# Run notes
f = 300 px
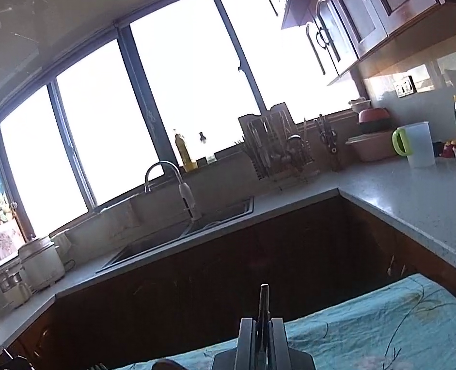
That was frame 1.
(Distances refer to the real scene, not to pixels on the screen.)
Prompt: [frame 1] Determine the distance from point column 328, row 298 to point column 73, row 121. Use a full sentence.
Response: distance from point column 328, row 298 to point column 73, row 121 is roughly 1.99 metres

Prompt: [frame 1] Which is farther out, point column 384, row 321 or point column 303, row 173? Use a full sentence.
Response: From the camera's viewpoint, the farther of point column 384, row 321 and point column 303, row 173 is point column 303, row 173.

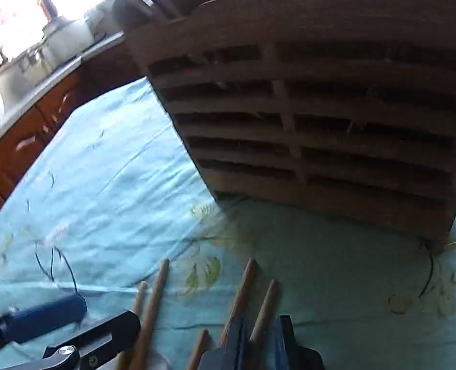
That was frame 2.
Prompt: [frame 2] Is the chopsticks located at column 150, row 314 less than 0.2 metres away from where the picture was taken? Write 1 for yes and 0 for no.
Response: 1

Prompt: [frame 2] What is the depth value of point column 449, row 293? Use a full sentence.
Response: The camera's distance to point column 449, row 293 comes out to 0.10 metres.

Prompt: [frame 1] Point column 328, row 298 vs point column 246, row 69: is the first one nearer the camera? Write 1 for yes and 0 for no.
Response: 1

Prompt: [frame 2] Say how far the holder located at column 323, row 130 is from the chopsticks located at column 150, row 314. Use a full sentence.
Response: The estimated distance from the chopsticks located at column 150, row 314 to the holder located at column 323, row 130 is 0.12 metres.

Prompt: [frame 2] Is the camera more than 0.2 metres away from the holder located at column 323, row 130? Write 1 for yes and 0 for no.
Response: 0

